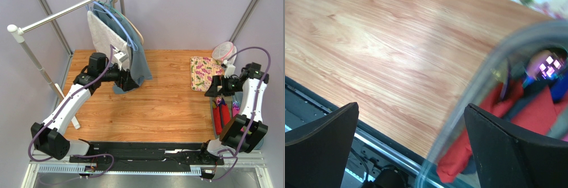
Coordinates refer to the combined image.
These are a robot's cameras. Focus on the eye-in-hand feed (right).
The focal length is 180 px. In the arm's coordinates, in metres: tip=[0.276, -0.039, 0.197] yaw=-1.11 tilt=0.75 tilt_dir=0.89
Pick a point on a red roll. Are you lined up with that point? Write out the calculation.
Red roll: pixel (529, 111)
Spot straight below the gripper: (450, 74)
Gap right in the image ≈ 0.120 m
Gap up in the image ≈ -0.045 m
Image right, in the arm's axes = (cos(yaw), sin(yaw)) = (cos(-1.11), sin(-1.11)) = (0.445, -0.896)
Image up, in the arm's axes = (-sin(yaw), cos(yaw)) = (0.896, 0.445)
Move = gap right × image right + gap up × image up = 0.120 × (0.445, -0.896) + (-0.045) × (0.896, 0.445) = (0.013, -0.128) m
Goal = tip + move = (0.276, -0.039) + (0.013, -0.128) = (0.289, -0.167) m
Length of the move = √(0.013² + (-0.128)²) = 0.129 m
Lined up (within 0.02 m)? 0.129 ≥ 0.02, so no
